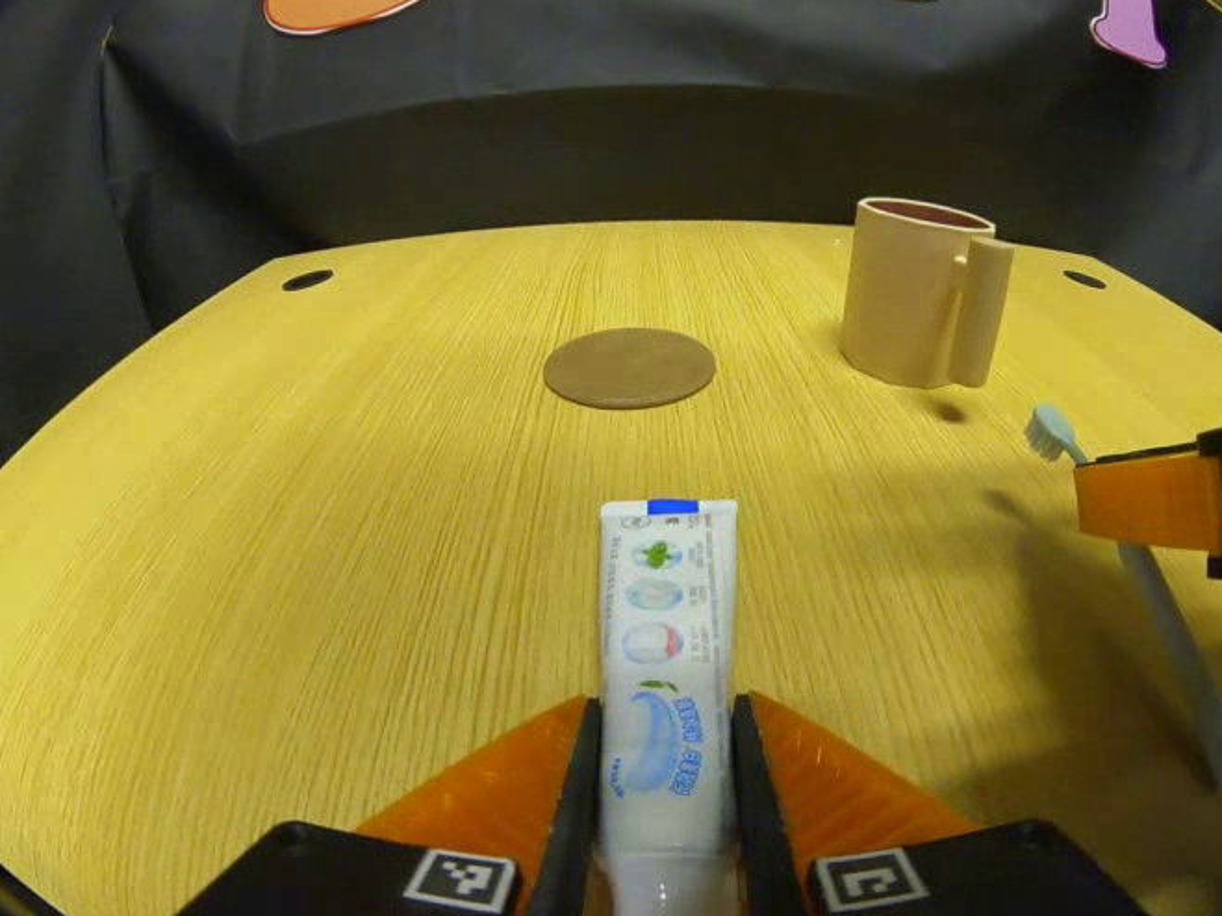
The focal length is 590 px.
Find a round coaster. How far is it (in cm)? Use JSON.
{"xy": [629, 366], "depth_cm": 30.5}
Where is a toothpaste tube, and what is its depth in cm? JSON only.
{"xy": [664, 662], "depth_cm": 13.3}
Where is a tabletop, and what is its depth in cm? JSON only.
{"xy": [236, 568], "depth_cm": 18.5}
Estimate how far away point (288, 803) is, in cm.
11.6
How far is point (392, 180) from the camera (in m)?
0.517
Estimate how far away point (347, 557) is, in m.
0.195
